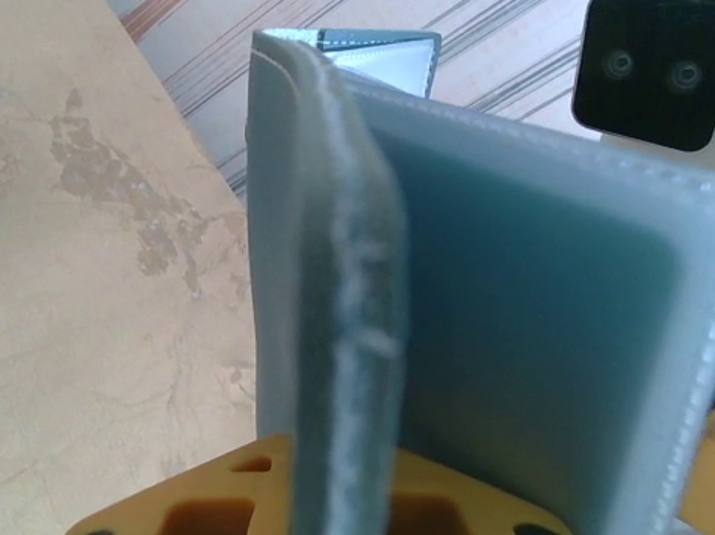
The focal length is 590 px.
Tell me how far into the scene the spot at (x=313, y=386) sits, measured from the camera. [inches] Roughly is fine. Tell me briefly.
Answer: The camera is 2 inches from the spot at (x=313, y=386).
depth from camera for the spot at (x=12, y=194)
[inches] Roughly is fine. Tell me briefly.
Answer: About 14 inches from the camera.
Depth order question: does the spot at (x=369, y=414) come after the spot at (x=115, y=244) going away from the camera?
Answer: No
Where along the depth axis is the spot at (x=20, y=80), counting from the camera? [inches] Roughly is fine. Tell me briefly.
Answer: It's about 16 inches away.
Need depth of the spot at (x=183, y=411) from the camera. [inches] Roughly is fine. Tell me briefly.
Answer: Depth: 16 inches.
